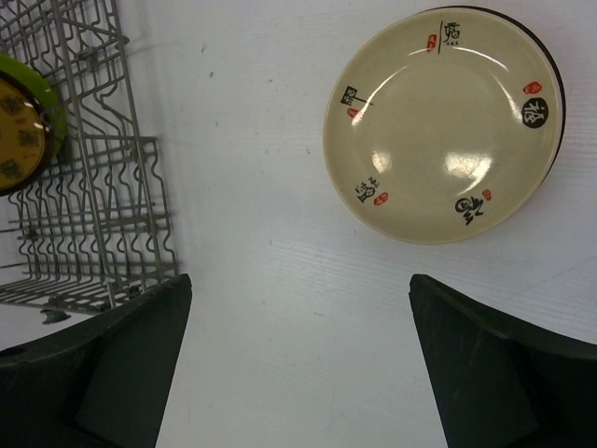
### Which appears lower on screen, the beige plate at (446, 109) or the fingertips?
The fingertips are lower in the image.

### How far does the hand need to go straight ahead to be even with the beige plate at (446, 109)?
Approximately 14.0 cm.

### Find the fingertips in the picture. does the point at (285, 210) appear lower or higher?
In the picture, the point at (285, 210) appears higher than the fingertips.

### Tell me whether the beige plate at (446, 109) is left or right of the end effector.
That's right.

